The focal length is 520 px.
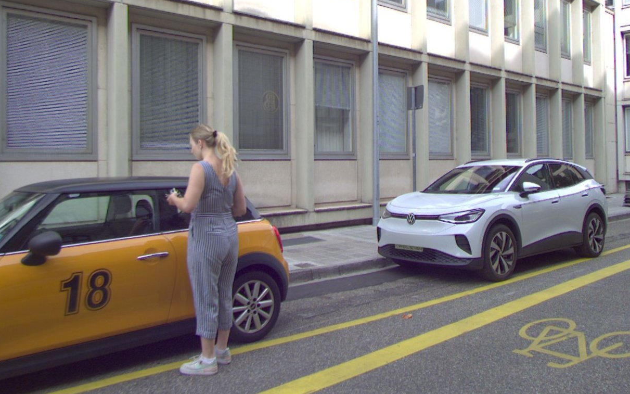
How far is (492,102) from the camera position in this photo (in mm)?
15741

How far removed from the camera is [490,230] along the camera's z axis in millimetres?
6743

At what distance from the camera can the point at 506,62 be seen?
51.5 feet

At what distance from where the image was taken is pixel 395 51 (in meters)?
12.3

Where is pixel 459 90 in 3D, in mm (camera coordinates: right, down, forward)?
(4118, -2925, 14493)

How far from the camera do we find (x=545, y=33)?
1846cm

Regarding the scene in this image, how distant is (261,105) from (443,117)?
5772 mm

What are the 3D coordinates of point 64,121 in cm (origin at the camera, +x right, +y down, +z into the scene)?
(-390, -114, 802)

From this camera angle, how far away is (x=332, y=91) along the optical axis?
1182cm

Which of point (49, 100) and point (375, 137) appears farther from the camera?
point (375, 137)

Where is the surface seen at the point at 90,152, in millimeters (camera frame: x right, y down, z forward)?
(-3574, -685, 8257)

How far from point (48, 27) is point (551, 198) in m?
8.02

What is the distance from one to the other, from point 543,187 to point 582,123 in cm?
1346

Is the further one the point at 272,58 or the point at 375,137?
the point at 375,137

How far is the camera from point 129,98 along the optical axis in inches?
339

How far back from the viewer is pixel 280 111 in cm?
1098

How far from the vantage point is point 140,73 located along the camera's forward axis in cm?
917

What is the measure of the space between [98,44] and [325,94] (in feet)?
17.5

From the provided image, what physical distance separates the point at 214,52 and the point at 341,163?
383 cm

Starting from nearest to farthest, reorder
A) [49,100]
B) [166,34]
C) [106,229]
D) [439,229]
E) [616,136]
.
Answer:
1. [106,229]
2. [439,229]
3. [49,100]
4. [166,34]
5. [616,136]

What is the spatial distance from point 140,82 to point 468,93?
9125mm

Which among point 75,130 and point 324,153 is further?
point 324,153

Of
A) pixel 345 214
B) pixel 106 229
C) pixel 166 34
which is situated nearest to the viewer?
pixel 106 229
